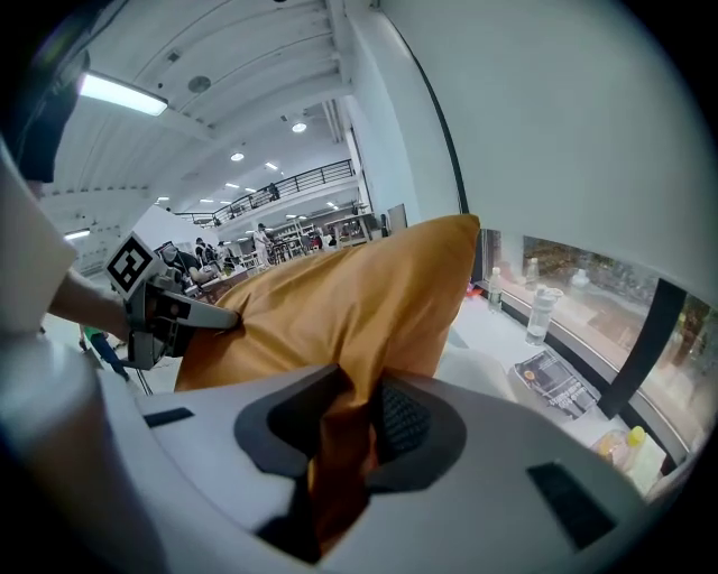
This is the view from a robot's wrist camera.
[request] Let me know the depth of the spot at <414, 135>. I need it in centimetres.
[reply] 70.2cm
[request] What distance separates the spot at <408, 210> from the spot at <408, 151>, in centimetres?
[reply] 37.0cm
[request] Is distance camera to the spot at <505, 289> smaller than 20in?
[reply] Nope
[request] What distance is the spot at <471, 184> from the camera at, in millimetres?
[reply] 672mm
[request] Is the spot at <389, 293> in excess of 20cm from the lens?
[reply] Nope
